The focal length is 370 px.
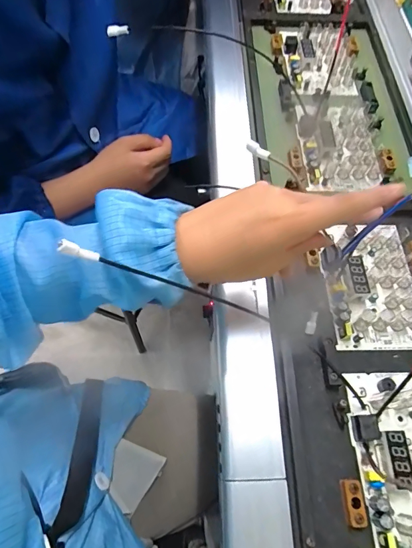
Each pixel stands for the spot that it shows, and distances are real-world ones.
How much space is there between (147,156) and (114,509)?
0.46 m

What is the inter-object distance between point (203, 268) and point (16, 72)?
376 mm

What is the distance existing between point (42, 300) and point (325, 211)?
0.23 metres

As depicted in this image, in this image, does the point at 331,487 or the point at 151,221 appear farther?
the point at 331,487

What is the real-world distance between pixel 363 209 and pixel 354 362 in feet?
0.52

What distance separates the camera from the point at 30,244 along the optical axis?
0.29 m

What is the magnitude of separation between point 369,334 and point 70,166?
0.47m

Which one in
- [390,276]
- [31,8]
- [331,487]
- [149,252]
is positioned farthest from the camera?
[31,8]

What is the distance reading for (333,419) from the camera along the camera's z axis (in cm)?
31.4

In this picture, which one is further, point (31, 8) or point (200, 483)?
point (200, 483)

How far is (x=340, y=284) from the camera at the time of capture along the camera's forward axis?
0.36 meters

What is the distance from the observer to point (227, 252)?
9.65 inches

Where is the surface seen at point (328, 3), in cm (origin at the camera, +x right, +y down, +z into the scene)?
(19.1, -42.3, 58.2)

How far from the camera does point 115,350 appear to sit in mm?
1118

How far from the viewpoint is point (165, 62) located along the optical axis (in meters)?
0.86

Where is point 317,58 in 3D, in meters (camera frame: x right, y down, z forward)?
(0.155, -0.302, 0.520)

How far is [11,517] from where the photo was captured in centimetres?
21.3

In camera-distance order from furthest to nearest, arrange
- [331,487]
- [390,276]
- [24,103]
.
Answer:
[24,103] > [390,276] > [331,487]

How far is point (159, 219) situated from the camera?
0.26 meters

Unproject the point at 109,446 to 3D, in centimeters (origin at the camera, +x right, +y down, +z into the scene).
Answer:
(-11.5, 20.5, 44.4)

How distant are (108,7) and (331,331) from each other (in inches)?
19.53

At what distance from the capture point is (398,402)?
324mm

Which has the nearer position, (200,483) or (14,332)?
(14,332)
